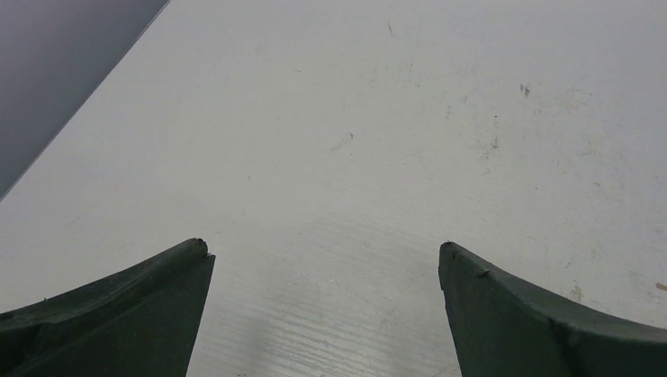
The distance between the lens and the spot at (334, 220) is twenty-three centimetres.
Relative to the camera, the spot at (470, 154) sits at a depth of twenty-six centimetres.
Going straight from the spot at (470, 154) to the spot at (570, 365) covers twenty-one centimetres.
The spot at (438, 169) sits twenty-five centimetres from the camera.
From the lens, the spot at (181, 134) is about twenty-seven centimetres away.
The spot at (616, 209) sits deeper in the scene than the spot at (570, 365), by seventeen centimetres.
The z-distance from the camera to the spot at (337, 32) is thirty-two centimetres.
